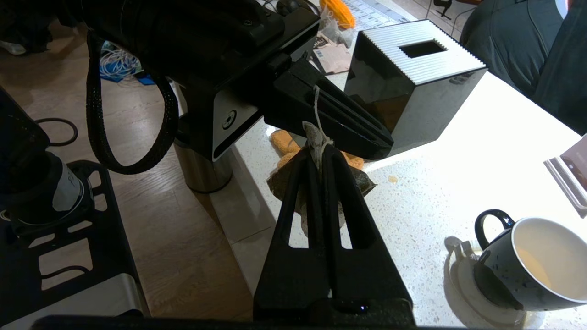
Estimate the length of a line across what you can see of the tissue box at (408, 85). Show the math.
Real size ≈ 19.2 cm
Endpoints: (356, 44), (451, 119)
Size in pixels = √((451 - 356)² + (119 - 44)²) = 121 px
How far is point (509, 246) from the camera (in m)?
0.307
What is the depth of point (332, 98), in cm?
18.1
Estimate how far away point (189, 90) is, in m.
0.149
